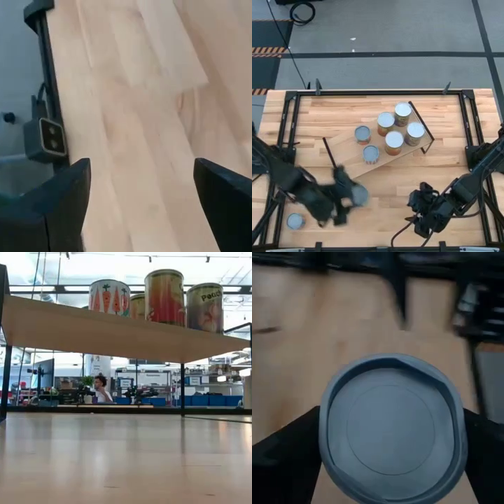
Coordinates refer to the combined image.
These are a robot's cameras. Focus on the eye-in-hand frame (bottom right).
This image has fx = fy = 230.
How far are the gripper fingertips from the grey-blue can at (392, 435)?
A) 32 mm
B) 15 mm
B
